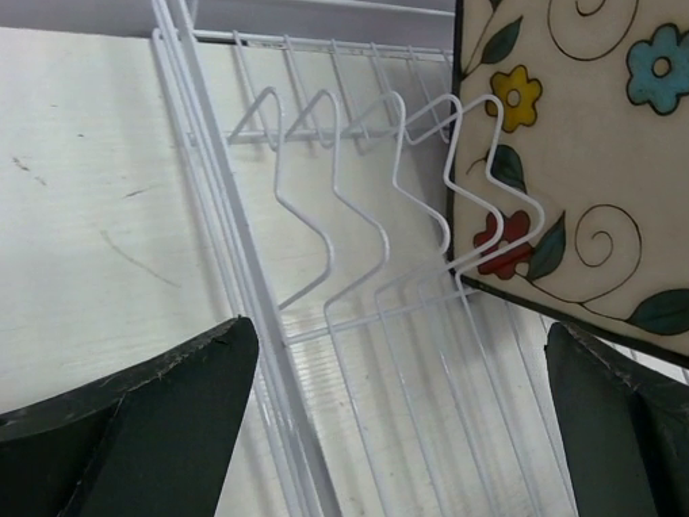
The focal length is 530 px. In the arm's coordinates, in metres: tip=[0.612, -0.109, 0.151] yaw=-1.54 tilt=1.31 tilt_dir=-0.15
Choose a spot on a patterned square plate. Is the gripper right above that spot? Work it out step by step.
Patterned square plate: at (676, 81)
Going straight down, the gripper lands at: (254, 390)
Error right in the picture ≈ 0.111 m
Error up in the picture ≈ 0.115 m
Picture right, in the arm's axes = (cos(yaw), sin(yaw)) = (cos(-1.54), sin(-1.54)) = (0.031, -1.000)
Picture up, in the arm's axes = (-sin(yaw), cos(yaw)) = (1.000, 0.031)
Move = error right * picture right + error up * picture up = 0.111 * (0.031, -1.000) + 0.115 * (1.000, 0.031) = (0.118, -0.107) m
Goal = tip + move = (0.612, -0.109) + (0.118, -0.107) = (0.730, -0.216) m
Distance to move = sqrt(0.118^2 + (-0.107)^2) = 0.159 m
Lined up (within 0.02 m)? 0.159 >= 0.02, so no
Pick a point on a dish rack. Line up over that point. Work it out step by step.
Dish rack: at (425, 481)
Going straight down, the gripper lands at: (254, 390)
Error right in the picture ≈ 0.100 m
Error up in the picture ≈ -0.041 m
Picture right, in the arm's axes = (cos(yaw), sin(yaw)) = (cos(-1.54), sin(-1.54)) = (0.031, -1.000)
Picture up, in the arm's axes = (-sin(yaw), cos(yaw)) = (1.000, 0.031)
Move = error right * picture right + error up * picture up = 0.100 * (0.031, -1.000) + (-0.041) * (1.000, 0.031) = (-0.038, -0.101) m
Goal = tip + move = (0.612, -0.109) + (-0.038, -0.101) = (0.574, -0.210) m
Distance to move = sqrt((-0.038)^2 + (-0.101)^2) = 0.108 m
Already lined up (within 0.02 m)? 0.108 >= 0.02, so no
